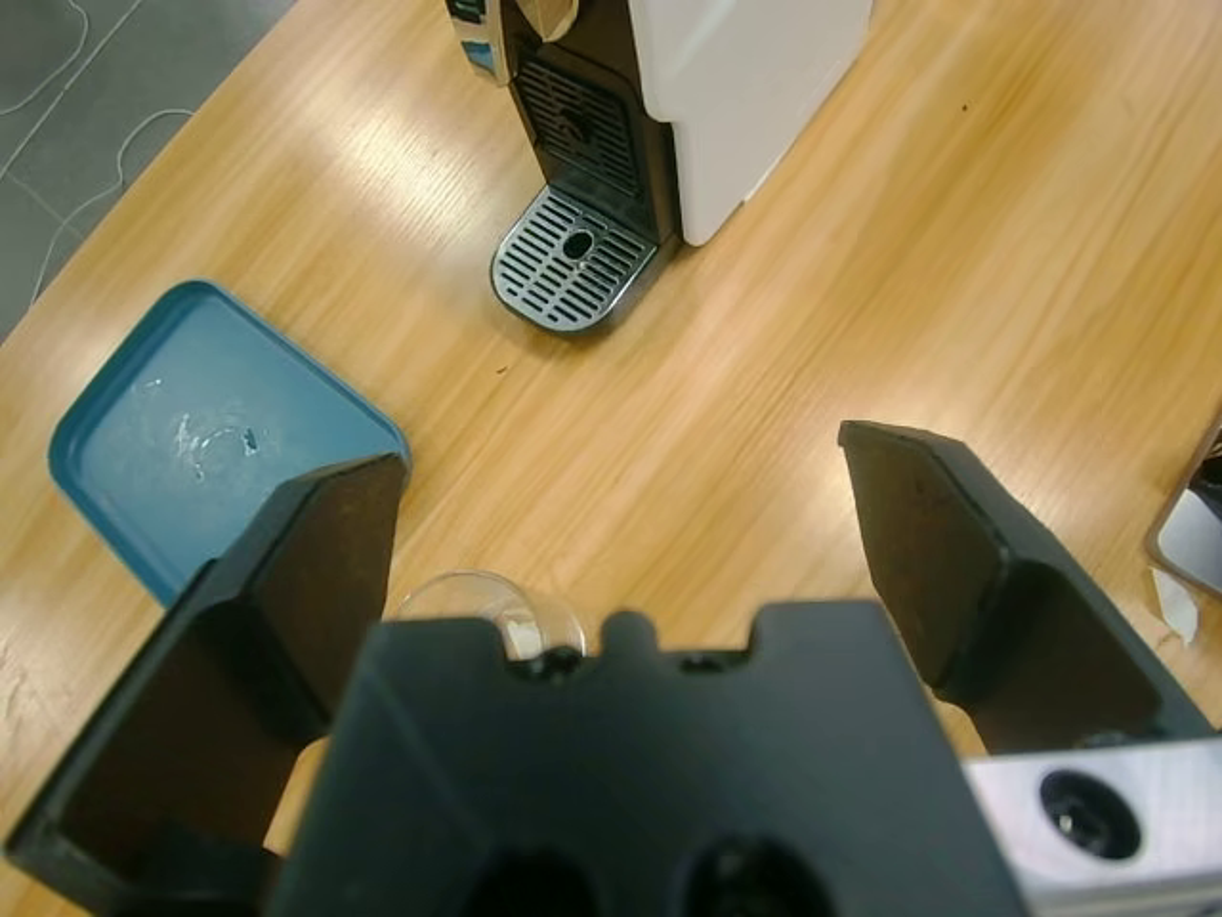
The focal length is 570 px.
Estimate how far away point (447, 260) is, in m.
0.369
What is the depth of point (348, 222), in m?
0.389
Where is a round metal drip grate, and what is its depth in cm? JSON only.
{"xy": [569, 258], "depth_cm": 32.5}
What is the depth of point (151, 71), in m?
1.627
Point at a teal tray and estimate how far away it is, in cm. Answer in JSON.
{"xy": [191, 449], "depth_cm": 36.6}
